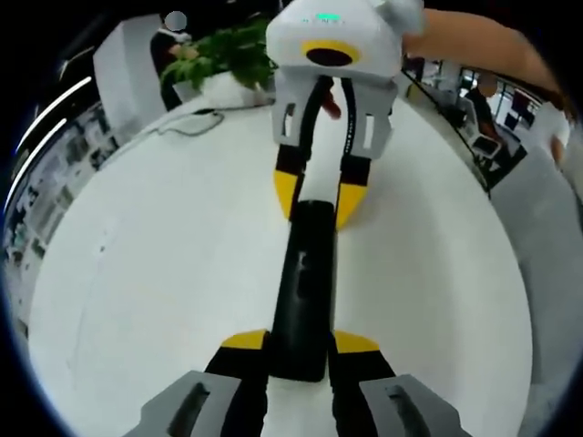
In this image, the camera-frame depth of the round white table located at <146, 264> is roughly 16.1 cm.
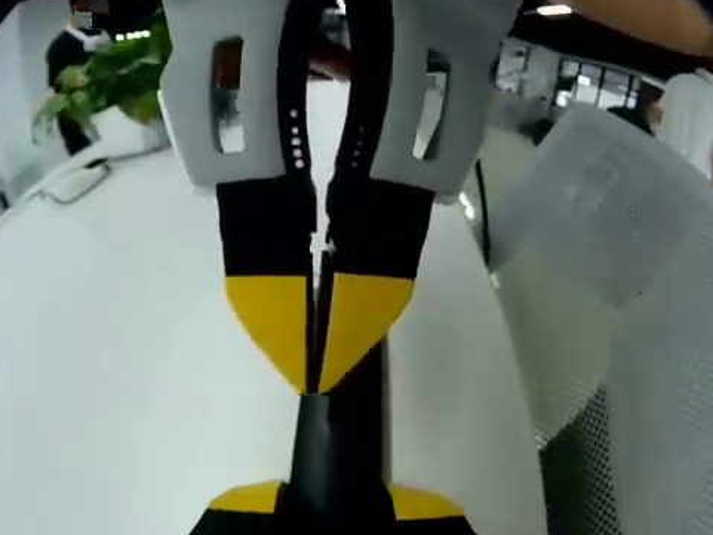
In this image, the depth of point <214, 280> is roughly 20.8 cm.
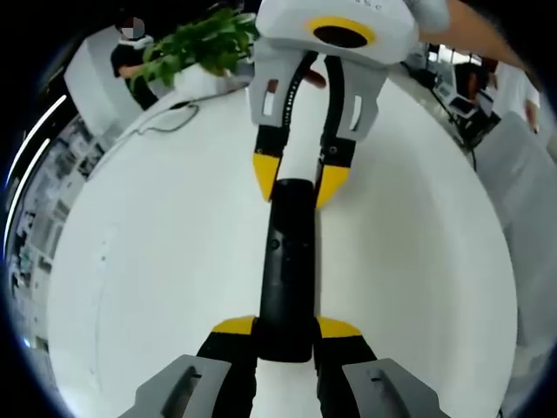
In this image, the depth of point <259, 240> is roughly 16.5 cm.
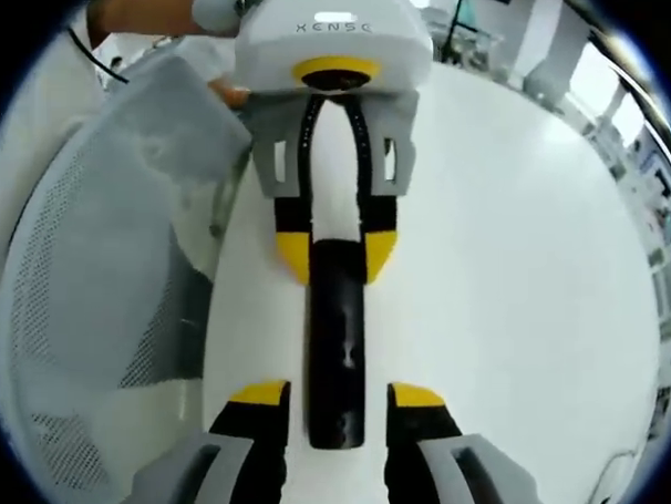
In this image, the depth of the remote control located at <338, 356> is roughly 14.2 cm.
